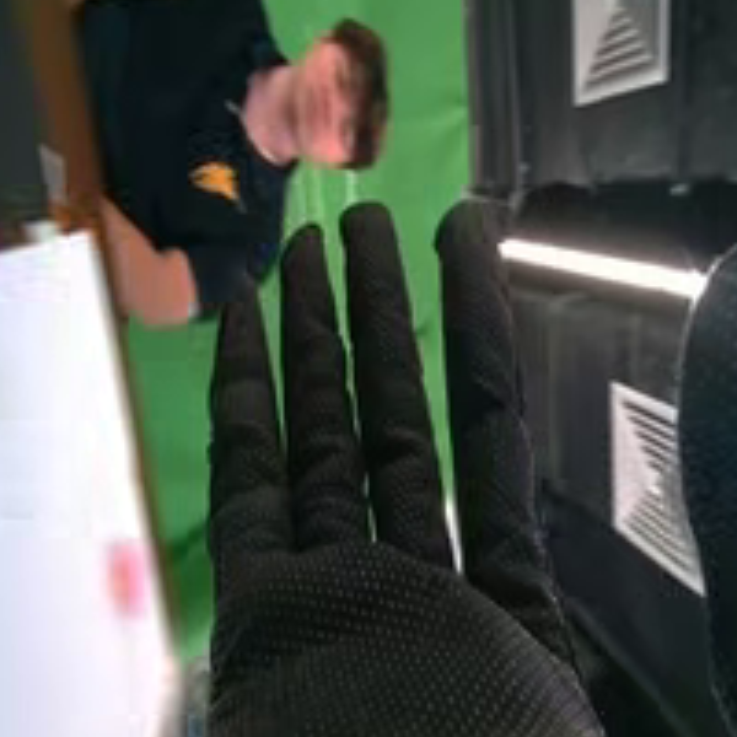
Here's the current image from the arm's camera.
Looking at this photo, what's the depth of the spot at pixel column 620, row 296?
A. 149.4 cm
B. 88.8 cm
A.
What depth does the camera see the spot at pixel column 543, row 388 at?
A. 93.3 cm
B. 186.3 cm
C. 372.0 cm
B.
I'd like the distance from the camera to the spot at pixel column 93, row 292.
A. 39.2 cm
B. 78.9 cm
A.
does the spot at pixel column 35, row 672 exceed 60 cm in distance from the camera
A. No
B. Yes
A.
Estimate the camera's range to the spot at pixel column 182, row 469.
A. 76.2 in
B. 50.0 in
B.
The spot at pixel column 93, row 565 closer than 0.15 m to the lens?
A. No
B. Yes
A.
